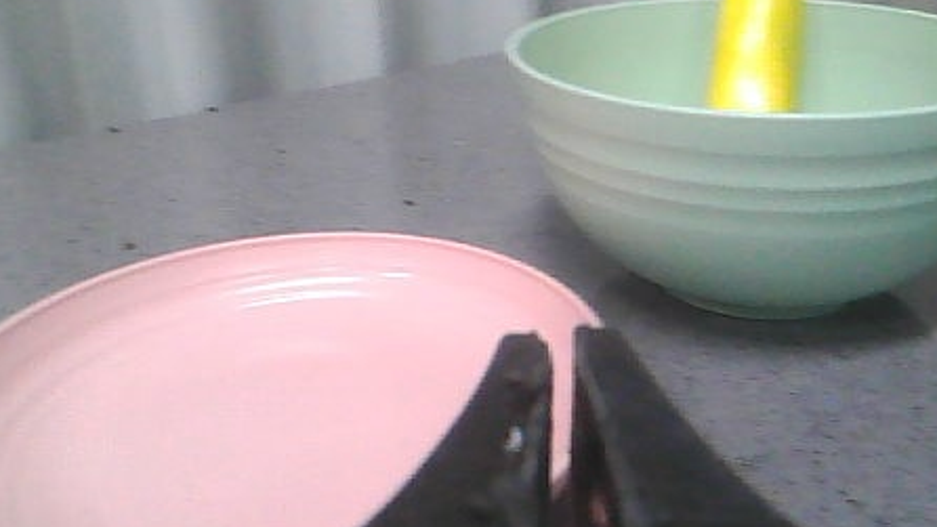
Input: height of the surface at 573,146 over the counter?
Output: Its height is 7.8 centimeters.
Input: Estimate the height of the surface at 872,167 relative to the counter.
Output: Its height is 8.1 centimeters.
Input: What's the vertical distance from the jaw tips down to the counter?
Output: The tips are 12.1 centimeters up.
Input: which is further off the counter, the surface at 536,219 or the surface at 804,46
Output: It's the surface at 804,46.
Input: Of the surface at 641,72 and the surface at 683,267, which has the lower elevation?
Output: It's the surface at 683,267.
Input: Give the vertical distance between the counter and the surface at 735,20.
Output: It's 9.3 centimeters up.
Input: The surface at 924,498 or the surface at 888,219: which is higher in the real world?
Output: The surface at 888,219 is higher.
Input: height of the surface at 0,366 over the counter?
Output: Its height is 2.1 centimeters.
